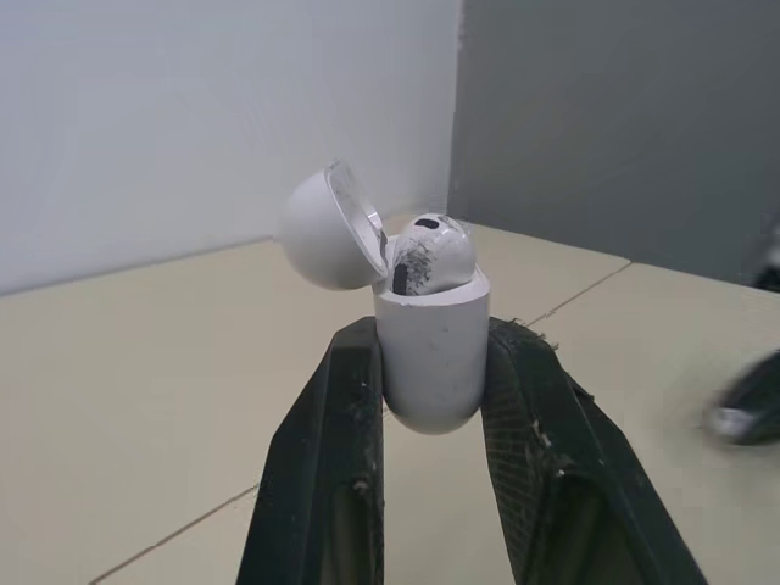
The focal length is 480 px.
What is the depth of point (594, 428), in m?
0.064
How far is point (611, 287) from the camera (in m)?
0.533
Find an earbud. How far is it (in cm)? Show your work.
Pixel: (434, 258)
Edges: (394, 254), (474, 254)
Apparent span = 474 - 394 = 80 px
Physical span: about 1.3 cm
Distance from the camera = focal length * physical span / apparent span = 480 * 1.3 / 80 = 7.8 cm
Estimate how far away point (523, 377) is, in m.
0.070
